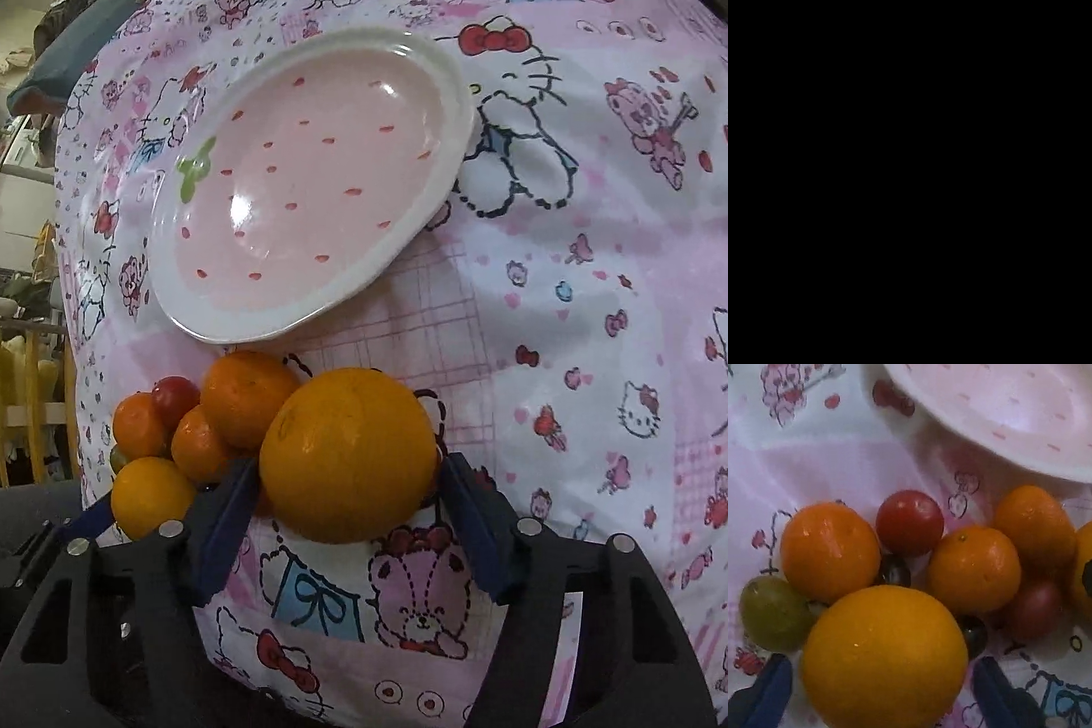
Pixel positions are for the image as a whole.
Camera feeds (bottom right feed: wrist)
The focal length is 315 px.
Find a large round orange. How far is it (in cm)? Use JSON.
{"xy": [885, 663], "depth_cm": 9.3}
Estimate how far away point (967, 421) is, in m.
0.162
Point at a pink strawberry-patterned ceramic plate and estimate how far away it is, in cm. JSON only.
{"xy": [1007, 390], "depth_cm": 17.7}
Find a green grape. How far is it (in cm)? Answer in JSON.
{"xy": [775, 614], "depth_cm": 11.8}
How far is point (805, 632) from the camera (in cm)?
12.6
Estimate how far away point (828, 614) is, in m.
0.109
